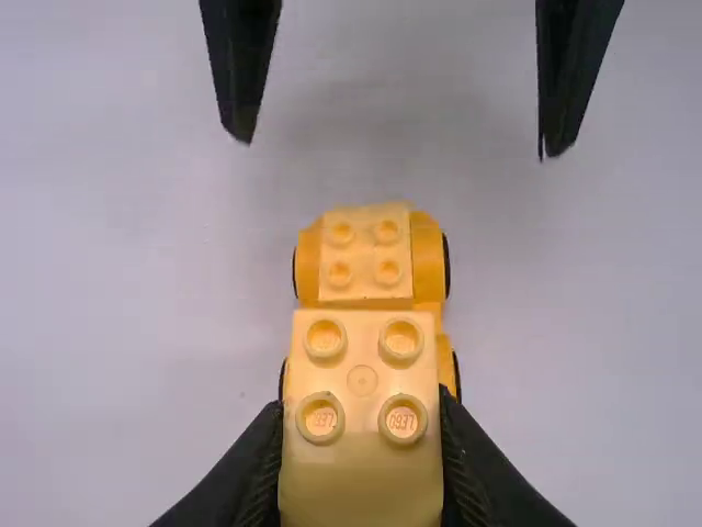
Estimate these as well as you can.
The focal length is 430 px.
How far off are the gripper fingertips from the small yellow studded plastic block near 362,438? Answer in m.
0.011 meters
